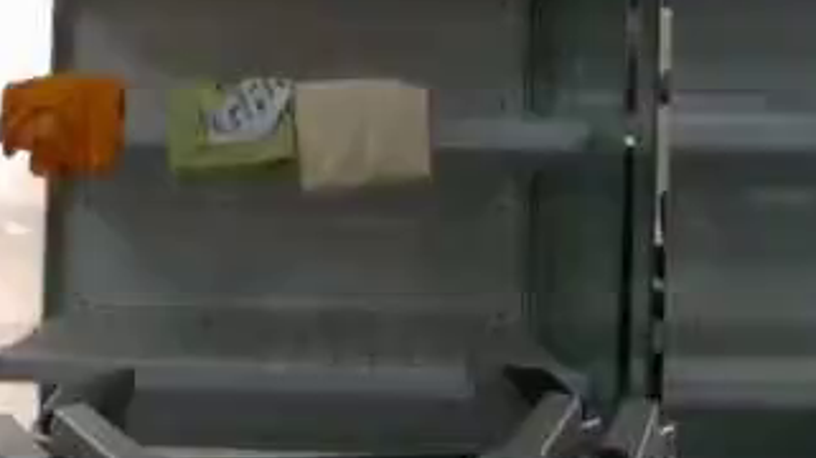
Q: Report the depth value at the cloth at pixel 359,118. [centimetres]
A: 122 centimetres
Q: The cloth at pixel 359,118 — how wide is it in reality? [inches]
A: 7 inches
